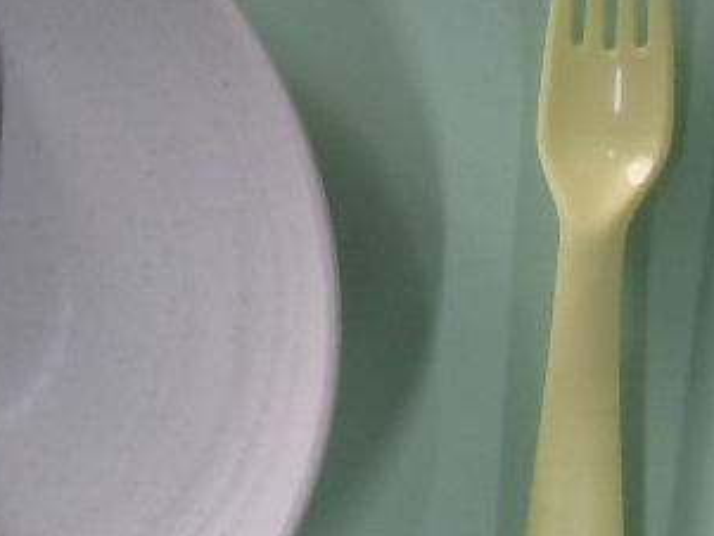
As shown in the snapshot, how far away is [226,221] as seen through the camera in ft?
0.734

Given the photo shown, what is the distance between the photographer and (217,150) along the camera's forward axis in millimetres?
221

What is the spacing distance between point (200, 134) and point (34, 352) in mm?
60

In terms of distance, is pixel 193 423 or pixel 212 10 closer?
pixel 212 10

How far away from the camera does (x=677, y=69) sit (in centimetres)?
20.5

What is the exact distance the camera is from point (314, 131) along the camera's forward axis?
0.731 feet

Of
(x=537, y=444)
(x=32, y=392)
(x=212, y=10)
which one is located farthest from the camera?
(x=32, y=392)

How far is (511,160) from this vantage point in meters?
0.215

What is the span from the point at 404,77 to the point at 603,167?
0.142 feet

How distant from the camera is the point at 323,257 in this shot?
197 mm

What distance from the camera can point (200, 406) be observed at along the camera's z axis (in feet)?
0.763

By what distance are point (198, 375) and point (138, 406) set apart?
0.050ft

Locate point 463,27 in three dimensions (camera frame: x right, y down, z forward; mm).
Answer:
(21, -47, 213)

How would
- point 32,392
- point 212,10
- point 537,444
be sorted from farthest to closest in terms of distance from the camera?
point 32,392 > point 537,444 > point 212,10

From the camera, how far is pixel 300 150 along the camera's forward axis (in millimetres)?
193

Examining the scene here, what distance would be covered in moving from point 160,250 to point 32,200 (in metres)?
0.028

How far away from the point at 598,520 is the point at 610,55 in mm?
91

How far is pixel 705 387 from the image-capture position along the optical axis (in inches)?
8.37

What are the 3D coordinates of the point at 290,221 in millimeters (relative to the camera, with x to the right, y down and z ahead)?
(-12, -9, 210)

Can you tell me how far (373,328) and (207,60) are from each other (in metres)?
0.062

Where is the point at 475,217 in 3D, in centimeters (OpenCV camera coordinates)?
(2.4, -1.0, 21.9)

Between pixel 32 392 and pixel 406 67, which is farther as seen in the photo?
pixel 32 392

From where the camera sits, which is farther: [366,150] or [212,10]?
[366,150]
